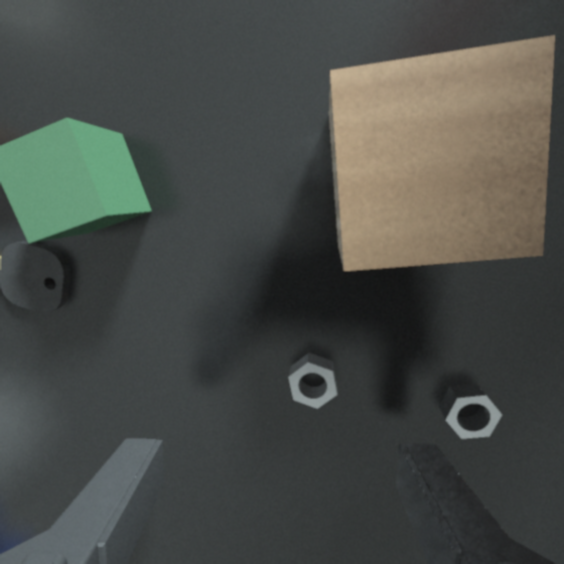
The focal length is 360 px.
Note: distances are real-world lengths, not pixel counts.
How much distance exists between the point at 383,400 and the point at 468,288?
0.135ft

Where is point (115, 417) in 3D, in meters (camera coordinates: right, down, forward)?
(-0.057, 0.046, 0.123)

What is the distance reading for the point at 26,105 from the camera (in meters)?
0.102

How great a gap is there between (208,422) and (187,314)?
3.7cm

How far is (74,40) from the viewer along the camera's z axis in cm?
9.6

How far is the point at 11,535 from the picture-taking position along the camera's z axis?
14.2 centimetres

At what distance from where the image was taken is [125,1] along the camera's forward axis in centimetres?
9.3

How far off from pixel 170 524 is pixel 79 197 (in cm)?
11.8

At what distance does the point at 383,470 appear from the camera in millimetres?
116

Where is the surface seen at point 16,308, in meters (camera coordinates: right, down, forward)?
(-0.086, 0.009, 0.118)

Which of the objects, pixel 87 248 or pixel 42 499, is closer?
pixel 87 248

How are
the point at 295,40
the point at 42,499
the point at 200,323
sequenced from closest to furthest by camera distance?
the point at 295,40 → the point at 200,323 → the point at 42,499

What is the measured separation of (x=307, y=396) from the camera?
10.6cm

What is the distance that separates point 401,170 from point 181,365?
0.088 metres

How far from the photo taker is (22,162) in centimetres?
8.3

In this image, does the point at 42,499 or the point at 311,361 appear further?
the point at 42,499

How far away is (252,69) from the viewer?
93 mm
